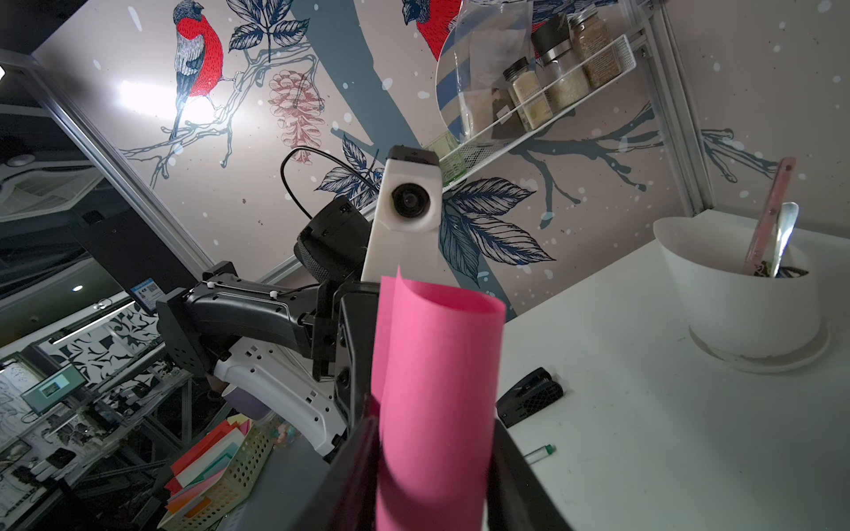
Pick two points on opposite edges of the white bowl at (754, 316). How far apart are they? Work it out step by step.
True span ≈ 14.0 cm
Edge pixels: (725, 351), (744, 228)
Span in pixels = √((744 - 725)² + (351 - 228)²) = 124 px
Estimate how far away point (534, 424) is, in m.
0.449
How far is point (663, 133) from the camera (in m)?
0.628
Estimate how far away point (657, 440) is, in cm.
34.8
